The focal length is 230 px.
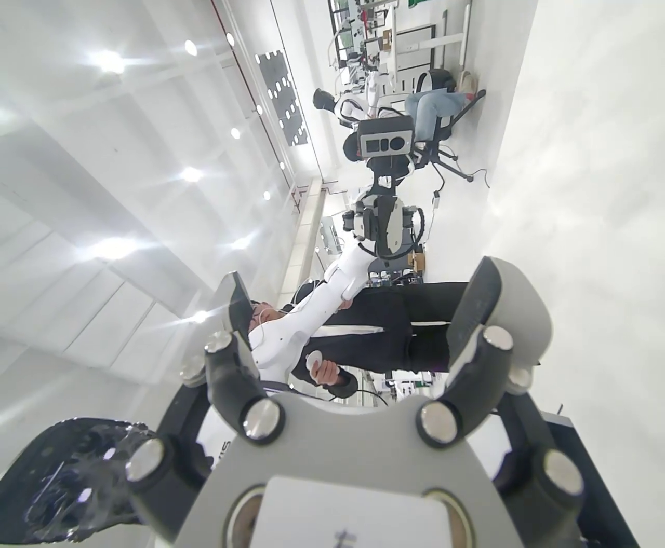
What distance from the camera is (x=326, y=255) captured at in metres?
6.001

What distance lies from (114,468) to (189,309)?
12.935 ft

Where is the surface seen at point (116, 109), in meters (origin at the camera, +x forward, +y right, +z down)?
(2.883, -2.938, -1.833)

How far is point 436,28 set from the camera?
259.2cm

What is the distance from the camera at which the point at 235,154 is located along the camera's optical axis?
14.765 feet

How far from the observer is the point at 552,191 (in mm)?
315

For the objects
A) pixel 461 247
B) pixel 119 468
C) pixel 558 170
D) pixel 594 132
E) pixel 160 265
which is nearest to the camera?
pixel 594 132

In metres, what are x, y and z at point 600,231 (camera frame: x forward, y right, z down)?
(0.252, 0.269, -0.027)

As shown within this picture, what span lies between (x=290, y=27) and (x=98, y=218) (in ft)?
16.326

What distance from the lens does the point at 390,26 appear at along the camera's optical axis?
198.2 centimetres

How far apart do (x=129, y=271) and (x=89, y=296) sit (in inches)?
17.89

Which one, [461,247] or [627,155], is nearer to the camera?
[627,155]

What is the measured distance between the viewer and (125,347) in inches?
116.19

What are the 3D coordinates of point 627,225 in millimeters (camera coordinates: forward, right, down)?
(222, 264, -29)

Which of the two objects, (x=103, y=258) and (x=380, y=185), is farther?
(x=103, y=258)

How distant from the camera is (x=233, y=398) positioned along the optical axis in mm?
65

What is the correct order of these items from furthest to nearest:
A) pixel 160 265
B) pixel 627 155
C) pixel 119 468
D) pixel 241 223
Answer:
pixel 241 223
pixel 160 265
pixel 119 468
pixel 627 155

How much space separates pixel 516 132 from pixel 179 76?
511.2cm

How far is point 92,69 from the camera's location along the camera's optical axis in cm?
259.1

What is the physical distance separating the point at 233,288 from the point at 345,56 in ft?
21.838

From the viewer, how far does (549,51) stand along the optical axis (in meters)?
0.295

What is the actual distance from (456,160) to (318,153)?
4489mm

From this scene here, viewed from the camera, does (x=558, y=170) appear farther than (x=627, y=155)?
Yes
